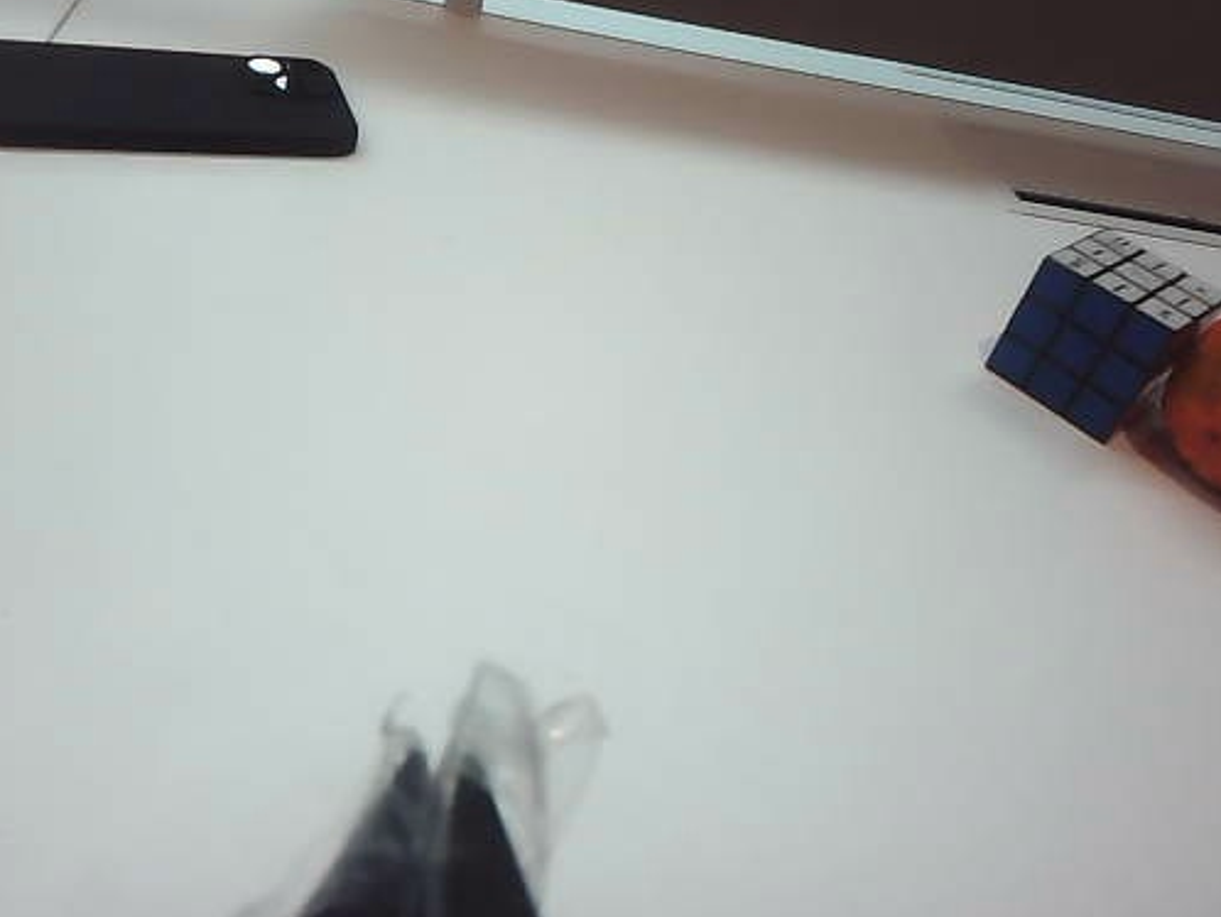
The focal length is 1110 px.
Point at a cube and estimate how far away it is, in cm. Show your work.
Position in the image: (1104, 317)
Opposite edges: (1050, 407), (1152, 253)
Apparent span = sqrt((1152 - 1050)^2 + (407 - 253)^2) = 185 px
Actual span ≈ 7.6 cm
Depth = focal length * actual span / apparent span = 1110 * 7.6 / 185 = 45.6 cm
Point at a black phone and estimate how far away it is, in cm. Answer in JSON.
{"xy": [30, 94], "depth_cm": 47.2}
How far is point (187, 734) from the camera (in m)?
0.269
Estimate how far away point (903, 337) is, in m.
0.488
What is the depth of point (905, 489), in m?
0.404
